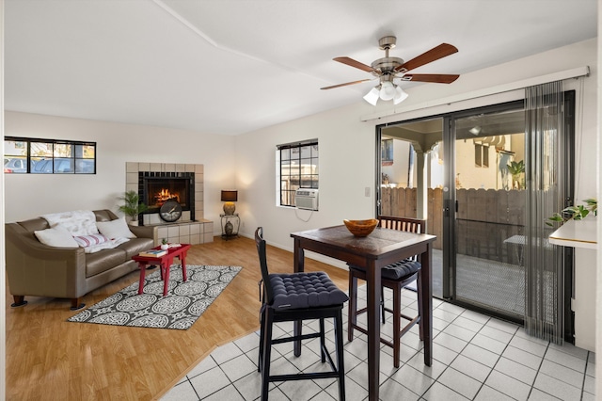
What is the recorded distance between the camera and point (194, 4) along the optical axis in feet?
5.96

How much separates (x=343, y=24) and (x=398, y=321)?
2110 mm

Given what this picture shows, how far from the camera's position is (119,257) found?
3.44 meters

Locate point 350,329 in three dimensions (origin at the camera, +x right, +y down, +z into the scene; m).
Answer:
(0.40, 1.04, 2.30)

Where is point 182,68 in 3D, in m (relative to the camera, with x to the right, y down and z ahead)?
(-1.18, -1.31, 2.84)

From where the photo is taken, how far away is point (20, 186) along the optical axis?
14.5 feet

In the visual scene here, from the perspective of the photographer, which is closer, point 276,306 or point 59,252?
point 276,306

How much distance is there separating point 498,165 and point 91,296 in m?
4.50

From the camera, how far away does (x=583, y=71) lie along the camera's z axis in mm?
2166

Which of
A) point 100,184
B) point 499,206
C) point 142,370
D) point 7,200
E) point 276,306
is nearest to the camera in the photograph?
point 276,306

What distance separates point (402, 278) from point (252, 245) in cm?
401

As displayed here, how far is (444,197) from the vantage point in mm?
3088

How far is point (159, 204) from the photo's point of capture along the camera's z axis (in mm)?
5809

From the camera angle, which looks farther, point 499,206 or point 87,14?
point 499,206

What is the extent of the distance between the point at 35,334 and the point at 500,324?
4.07m

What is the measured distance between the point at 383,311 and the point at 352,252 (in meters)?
1.20

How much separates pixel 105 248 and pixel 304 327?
107 inches

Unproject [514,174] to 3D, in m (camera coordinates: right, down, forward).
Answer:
(1.98, -0.24, 2.65)

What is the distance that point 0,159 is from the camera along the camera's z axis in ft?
3.08

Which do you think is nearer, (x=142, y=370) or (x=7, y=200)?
(x=142, y=370)

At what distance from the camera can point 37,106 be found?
415cm

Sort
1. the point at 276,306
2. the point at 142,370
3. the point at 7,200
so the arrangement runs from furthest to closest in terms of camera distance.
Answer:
the point at 7,200
the point at 142,370
the point at 276,306

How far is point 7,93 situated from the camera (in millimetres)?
3543
